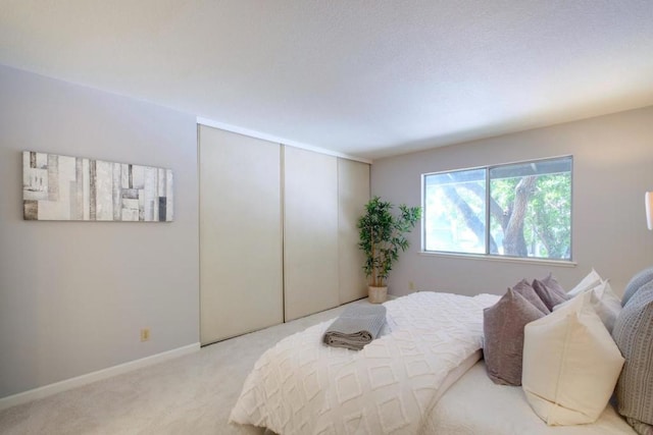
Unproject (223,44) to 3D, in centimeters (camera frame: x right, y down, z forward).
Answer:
(-65, -110, 190)

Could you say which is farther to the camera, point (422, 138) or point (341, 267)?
point (341, 267)

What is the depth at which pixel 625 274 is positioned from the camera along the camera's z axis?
120 inches

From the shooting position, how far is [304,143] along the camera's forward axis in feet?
13.7

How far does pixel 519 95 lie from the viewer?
104 inches

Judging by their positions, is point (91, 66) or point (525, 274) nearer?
point (91, 66)

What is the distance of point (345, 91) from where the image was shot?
8.37 ft

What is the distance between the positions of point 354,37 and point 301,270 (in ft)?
9.88

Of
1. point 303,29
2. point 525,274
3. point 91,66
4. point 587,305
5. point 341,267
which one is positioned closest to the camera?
point 587,305

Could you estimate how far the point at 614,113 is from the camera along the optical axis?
310cm

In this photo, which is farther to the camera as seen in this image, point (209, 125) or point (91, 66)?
point (209, 125)

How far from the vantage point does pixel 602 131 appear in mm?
3168

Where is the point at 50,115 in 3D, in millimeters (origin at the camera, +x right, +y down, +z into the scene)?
(-2118, -783, 2285)

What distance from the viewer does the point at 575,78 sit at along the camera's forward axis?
2.37m

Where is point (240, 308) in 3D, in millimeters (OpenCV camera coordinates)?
(-997, 1050, 3443)

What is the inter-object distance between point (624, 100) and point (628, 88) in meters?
0.35

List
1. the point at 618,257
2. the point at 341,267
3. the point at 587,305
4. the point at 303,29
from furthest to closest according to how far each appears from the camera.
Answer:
the point at 341,267 → the point at 618,257 → the point at 303,29 → the point at 587,305

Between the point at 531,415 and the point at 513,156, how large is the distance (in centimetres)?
348

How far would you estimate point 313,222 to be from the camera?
435 centimetres

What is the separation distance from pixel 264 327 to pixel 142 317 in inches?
55.5

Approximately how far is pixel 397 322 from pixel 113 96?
9.65 feet

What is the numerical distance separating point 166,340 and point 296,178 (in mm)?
2414

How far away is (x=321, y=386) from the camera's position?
136 cm
